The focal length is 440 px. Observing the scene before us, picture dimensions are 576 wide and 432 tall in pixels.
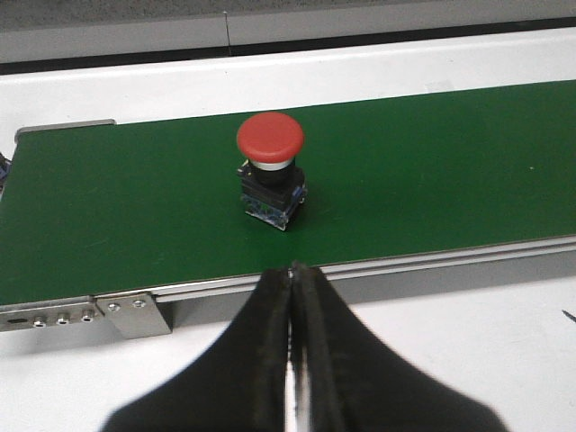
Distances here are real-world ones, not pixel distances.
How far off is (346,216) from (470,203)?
87 millimetres

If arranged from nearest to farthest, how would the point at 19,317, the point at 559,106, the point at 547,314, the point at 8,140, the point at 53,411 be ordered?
the point at 19,317 → the point at 53,411 → the point at 547,314 → the point at 559,106 → the point at 8,140

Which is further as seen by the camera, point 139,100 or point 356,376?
point 139,100

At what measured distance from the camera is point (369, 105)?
1.214 feet

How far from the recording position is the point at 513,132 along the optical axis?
35.0 cm

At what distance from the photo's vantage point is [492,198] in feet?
1.020

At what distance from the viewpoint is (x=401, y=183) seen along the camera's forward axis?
12.63 inches

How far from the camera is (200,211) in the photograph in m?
0.309

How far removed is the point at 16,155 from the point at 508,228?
0.361m

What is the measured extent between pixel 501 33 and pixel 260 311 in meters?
0.564

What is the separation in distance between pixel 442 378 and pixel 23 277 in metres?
0.284

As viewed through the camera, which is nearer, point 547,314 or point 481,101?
point 547,314

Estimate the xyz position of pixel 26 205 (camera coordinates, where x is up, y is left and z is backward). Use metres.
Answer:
(-0.007, 0.184, -0.313)

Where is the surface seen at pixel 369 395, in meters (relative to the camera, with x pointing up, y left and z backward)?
(-0.028, -0.012, -0.063)

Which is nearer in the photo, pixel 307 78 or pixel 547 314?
pixel 547 314

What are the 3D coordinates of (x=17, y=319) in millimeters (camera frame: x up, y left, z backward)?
(-75, 166, -272)

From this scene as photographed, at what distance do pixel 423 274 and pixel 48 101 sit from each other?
413 millimetres

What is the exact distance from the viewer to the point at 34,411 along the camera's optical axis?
0.296m

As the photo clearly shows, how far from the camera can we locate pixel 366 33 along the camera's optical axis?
52.5 cm

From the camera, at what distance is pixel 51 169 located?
0.332 metres

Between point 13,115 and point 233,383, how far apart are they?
0.491m

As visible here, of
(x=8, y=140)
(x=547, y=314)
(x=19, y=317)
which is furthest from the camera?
(x=8, y=140)

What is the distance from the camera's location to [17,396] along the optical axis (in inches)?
11.86
